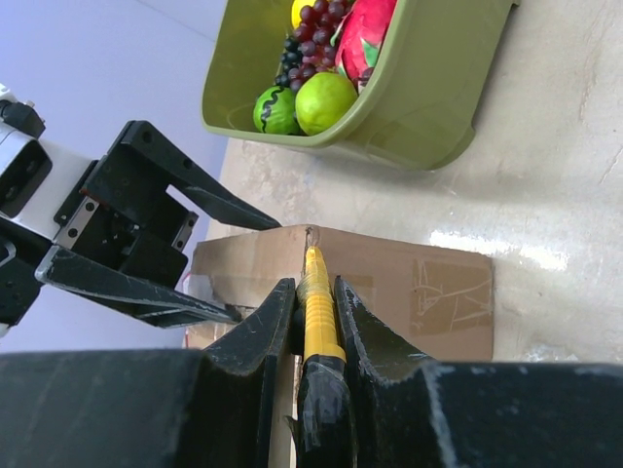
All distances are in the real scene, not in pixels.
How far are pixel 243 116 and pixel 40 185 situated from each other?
1.286 ft

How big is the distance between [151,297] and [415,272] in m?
0.179

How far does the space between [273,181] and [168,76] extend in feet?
1.187

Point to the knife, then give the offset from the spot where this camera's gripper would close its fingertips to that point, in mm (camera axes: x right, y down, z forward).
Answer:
[316, 312], offset (1, 3, -39)

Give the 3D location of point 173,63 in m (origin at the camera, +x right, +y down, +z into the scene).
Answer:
(-0.313, -0.378, 0.816)

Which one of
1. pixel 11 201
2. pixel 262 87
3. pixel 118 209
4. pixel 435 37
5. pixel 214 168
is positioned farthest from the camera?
pixel 214 168

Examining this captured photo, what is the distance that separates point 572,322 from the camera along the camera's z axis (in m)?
0.302

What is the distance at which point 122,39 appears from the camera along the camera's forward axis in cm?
75.3

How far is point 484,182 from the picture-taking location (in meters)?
0.381

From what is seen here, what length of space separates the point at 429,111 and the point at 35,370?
1.145ft

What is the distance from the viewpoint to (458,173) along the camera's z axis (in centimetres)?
40.6

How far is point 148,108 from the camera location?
2.622 ft

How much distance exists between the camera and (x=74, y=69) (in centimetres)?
71.4

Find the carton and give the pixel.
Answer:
(409, 292)

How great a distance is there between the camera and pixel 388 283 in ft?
0.827

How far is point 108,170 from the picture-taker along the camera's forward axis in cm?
25.3

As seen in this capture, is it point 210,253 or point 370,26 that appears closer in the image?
point 210,253

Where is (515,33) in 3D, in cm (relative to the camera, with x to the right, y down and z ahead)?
(19.7, -20.7, 38.0)

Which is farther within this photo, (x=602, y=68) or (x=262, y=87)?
(x=262, y=87)
